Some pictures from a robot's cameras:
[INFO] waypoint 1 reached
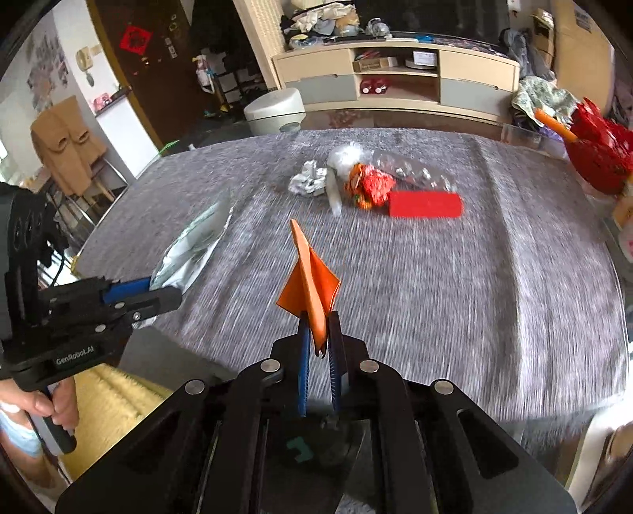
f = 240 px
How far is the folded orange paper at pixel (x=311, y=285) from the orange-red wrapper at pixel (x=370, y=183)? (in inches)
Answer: 5.9
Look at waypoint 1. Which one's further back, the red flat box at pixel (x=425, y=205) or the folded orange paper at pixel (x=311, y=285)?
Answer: red flat box
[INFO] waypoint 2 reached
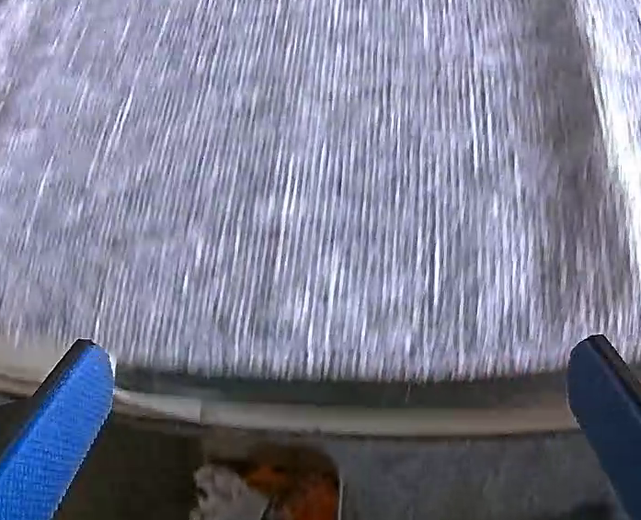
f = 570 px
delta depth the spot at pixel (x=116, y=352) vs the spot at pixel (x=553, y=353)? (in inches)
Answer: 1.1
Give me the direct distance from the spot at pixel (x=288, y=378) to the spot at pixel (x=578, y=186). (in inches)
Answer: 4.3
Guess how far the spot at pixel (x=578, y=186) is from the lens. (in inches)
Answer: 6.7
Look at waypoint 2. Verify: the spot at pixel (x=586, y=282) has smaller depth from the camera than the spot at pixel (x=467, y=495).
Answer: yes
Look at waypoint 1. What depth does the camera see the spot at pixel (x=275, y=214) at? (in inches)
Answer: 11.1
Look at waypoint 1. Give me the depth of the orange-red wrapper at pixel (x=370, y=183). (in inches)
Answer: 8.9
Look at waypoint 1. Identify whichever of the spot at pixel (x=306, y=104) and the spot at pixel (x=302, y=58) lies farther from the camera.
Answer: spot at pixel (x=306, y=104)
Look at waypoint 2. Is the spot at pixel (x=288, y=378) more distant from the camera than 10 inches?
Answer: no
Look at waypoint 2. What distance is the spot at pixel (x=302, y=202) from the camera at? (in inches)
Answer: 7.4
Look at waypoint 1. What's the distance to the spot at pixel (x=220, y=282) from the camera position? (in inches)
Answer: 9.4
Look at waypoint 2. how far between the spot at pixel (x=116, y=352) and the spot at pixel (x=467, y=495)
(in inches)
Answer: 15.9
